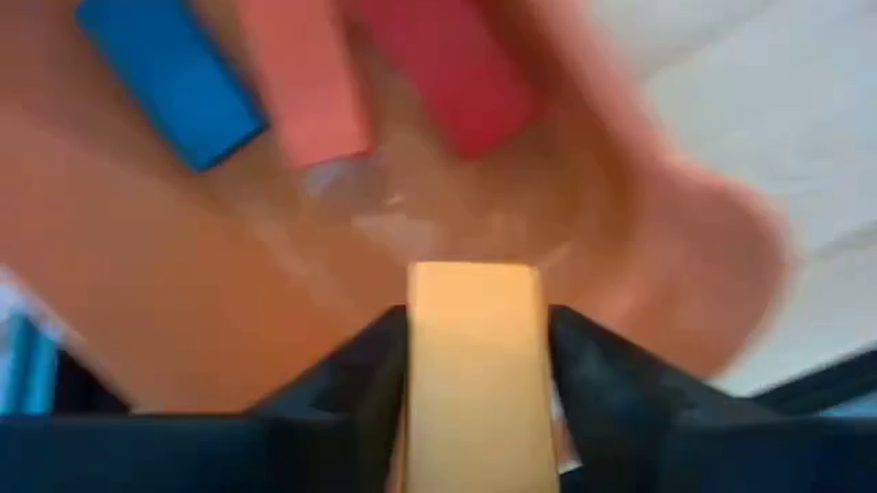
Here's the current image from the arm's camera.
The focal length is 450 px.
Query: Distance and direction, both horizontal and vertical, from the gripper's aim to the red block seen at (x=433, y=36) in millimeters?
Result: 13 left, 72 up
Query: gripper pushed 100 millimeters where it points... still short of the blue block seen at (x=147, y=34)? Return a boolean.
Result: False
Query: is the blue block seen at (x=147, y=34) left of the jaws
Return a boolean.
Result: True
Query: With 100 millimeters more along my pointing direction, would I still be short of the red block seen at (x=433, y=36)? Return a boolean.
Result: False
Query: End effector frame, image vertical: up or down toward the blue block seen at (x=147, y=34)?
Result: up
